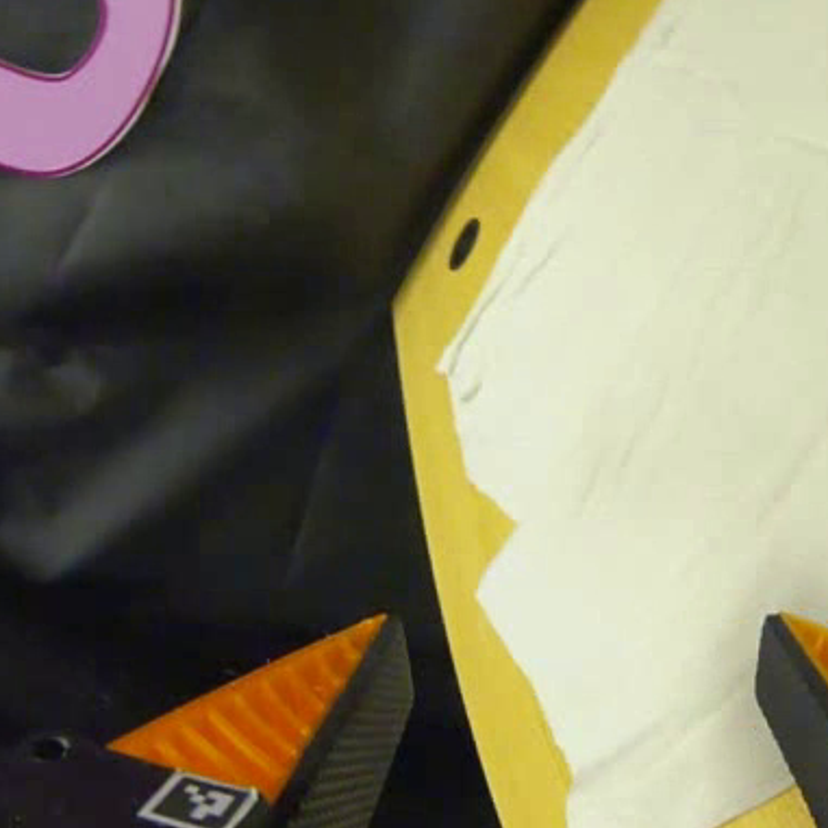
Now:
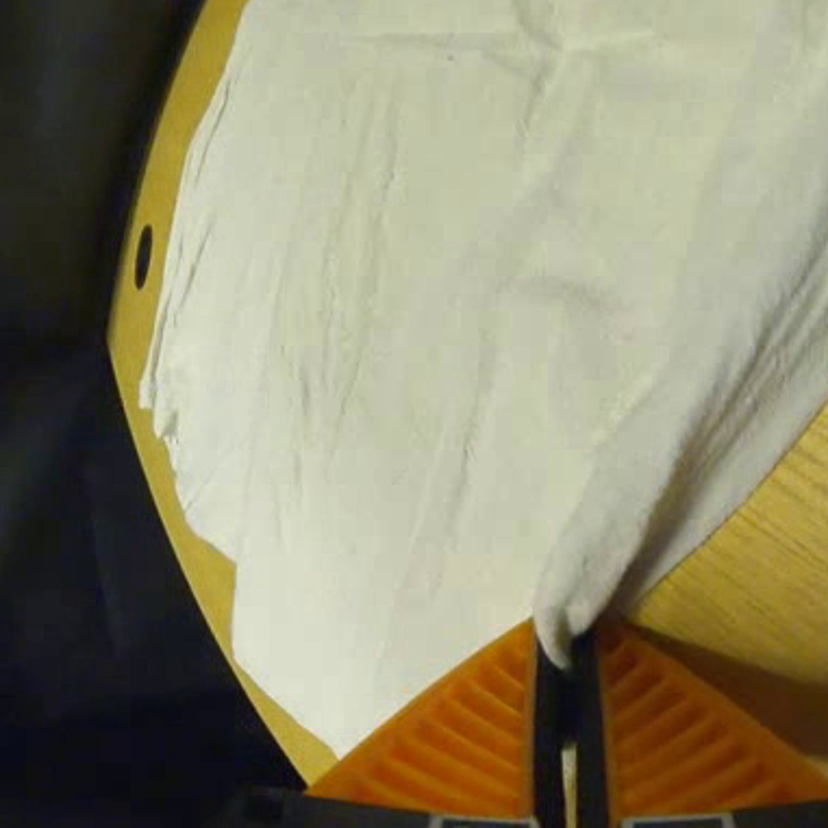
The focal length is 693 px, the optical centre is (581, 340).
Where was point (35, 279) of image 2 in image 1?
[349, 235]
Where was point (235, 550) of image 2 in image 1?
[521, 512]
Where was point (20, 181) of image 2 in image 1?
[362, 147]
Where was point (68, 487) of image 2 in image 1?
[311, 421]
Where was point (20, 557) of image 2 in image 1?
[238, 467]
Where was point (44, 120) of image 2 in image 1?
[398, 100]
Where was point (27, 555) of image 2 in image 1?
[246, 467]
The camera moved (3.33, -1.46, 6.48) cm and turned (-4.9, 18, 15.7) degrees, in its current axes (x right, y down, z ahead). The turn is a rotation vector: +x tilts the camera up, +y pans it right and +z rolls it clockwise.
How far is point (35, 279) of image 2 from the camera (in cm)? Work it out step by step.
In image 1: (349, 235)
Lens distortion: too large to triangulate
Depth ≈ 46.5 cm
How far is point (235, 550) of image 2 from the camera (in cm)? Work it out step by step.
In image 1: (521, 512)
Lens distortion: too large to triangulate
Depth ≈ 26.4 cm
